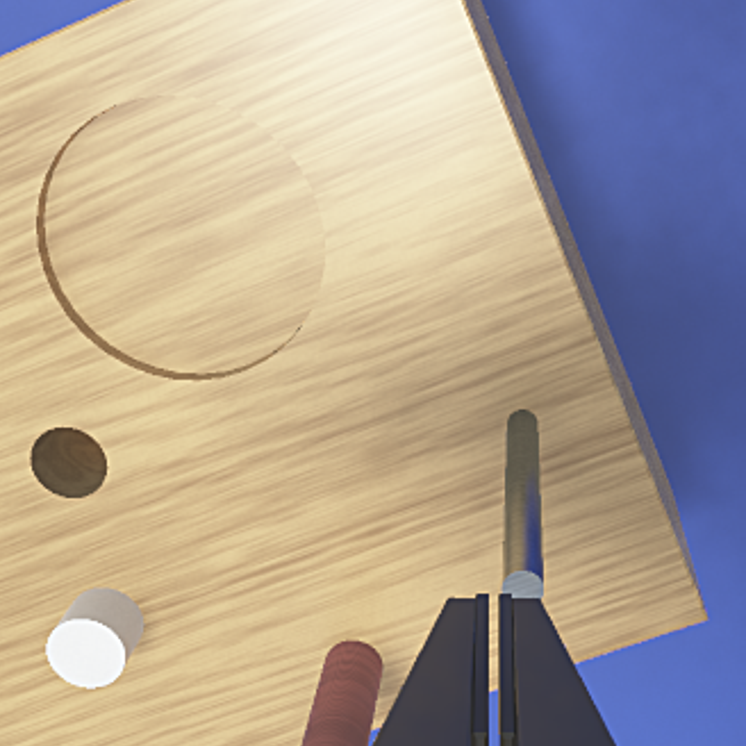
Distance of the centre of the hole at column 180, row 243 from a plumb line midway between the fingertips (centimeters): 5.6
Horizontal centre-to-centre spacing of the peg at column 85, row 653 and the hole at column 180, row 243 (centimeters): 7.4
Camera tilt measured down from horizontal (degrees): 69
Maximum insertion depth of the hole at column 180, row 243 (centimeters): 0.4
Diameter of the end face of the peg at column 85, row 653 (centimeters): 1.4
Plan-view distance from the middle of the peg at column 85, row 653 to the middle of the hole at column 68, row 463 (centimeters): 3.2
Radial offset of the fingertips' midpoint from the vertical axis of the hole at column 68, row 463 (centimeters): 8.0
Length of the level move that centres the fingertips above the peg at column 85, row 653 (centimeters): 9.1
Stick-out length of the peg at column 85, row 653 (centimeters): 1.1
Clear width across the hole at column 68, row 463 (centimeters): 1.4
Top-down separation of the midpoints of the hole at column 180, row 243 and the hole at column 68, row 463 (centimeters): 4.6
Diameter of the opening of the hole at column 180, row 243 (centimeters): 4.8
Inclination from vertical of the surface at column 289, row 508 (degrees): 90
